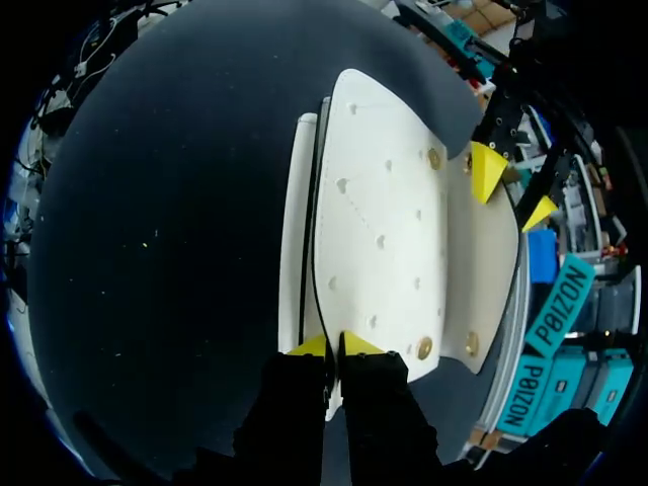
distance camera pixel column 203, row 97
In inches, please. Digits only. 4.1
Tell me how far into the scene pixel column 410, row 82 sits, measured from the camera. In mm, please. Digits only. 231
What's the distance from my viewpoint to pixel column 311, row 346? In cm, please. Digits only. 9.1
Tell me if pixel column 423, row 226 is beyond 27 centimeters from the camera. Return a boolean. False
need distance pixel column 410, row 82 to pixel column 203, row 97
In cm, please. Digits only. 28.1
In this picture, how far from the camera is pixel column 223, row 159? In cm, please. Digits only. 11.5
